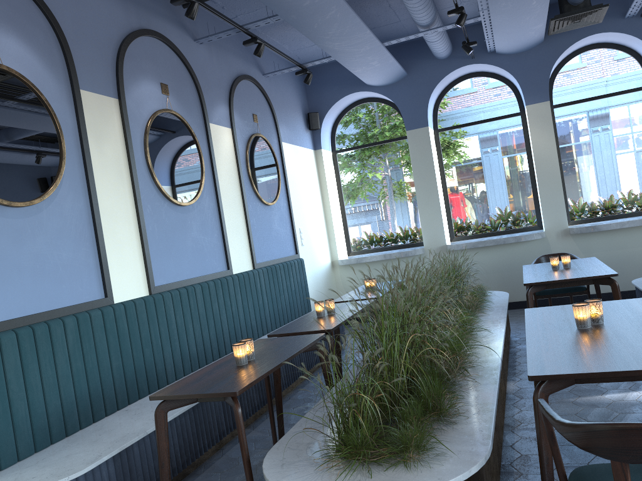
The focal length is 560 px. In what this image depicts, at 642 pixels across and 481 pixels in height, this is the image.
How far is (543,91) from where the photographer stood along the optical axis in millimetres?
7285

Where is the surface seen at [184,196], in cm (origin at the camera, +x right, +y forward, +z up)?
(-121, 492, 39)

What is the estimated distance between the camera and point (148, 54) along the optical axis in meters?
4.73

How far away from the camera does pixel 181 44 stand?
5.26 meters

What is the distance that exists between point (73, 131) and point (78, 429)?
6.41 feet

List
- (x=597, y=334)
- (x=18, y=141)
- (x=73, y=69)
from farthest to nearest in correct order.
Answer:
1. (x=73, y=69)
2. (x=18, y=141)
3. (x=597, y=334)

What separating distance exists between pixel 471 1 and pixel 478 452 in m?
5.95

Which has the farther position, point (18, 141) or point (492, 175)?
point (492, 175)

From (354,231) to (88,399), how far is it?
19.0 ft

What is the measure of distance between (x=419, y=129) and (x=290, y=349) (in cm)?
528

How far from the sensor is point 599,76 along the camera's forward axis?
295 inches

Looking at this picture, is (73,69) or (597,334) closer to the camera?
(597,334)

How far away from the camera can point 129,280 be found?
4.11 meters

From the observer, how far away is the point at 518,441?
3338 mm

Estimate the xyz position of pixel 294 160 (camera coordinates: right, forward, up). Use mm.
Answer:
(-354, 7569, 1097)

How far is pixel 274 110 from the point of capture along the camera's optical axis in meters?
7.16

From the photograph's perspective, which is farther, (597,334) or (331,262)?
(331,262)

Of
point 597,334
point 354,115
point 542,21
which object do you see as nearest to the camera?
point 597,334

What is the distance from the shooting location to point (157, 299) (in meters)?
4.26

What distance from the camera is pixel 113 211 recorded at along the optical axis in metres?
4.06

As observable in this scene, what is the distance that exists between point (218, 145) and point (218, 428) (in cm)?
289

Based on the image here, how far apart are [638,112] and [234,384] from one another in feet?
23.0

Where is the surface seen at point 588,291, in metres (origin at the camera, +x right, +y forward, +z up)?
(2.78, 5.78, -0.53)
